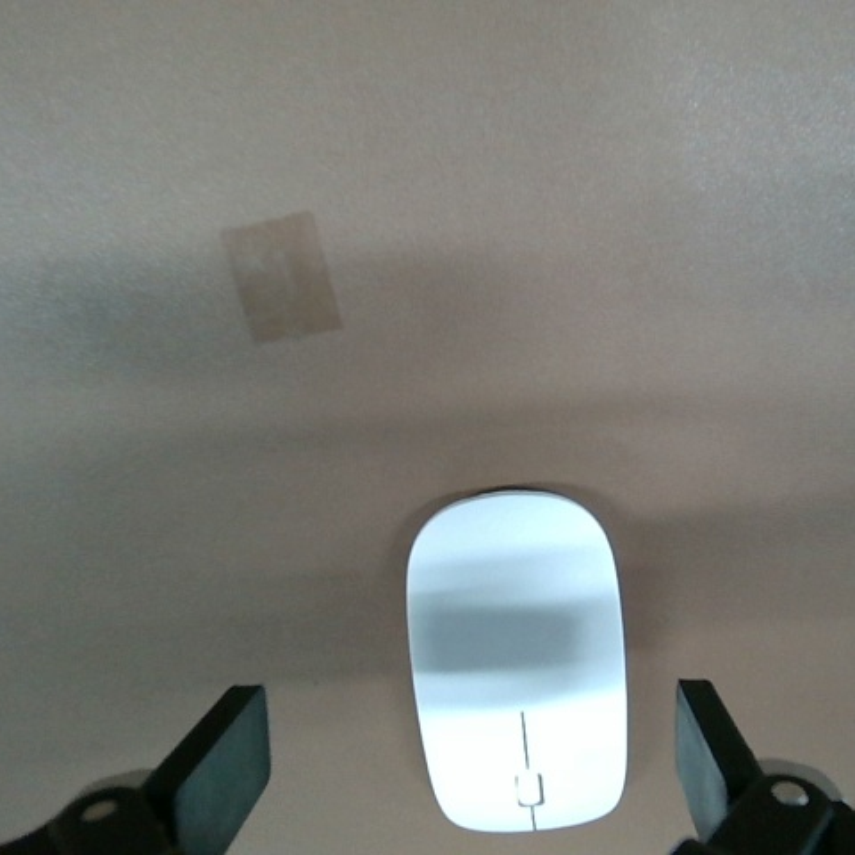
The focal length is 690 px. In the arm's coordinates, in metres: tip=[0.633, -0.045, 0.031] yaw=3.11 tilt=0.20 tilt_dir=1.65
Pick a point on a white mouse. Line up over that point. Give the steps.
White mouse: pixel (515, 618)
Spot straight below the gripper: (478, 637)
Error right in the image: about 0.010 m
Error up in the image: about 0.005 m
Image right, in the arm's axes = (cos(yaw), sin(yaw)) = (cos(3.11), sin(3.11)) = (-1.000, 0.032)
Image up, in the arm's axes = (-sin(yaw), cos(yaw)) = (-0.032, -1.000)
Move = error right * image right + error up * image up = 0.010 * (-1.000, 0.032) + 0.005 * (-0.032, -1.000) = (-0.010, -0.005) m
Target = tip + move = (0.633, -0.045) + (-0.010, -0.005) = (0.623, -0.050) m
Distance to move = sqrt((-0.010)^2 + (-0.005)^2) = 0.011 m
Already lined up (within 0.02 m)? 0.011 < 0.02, so yes
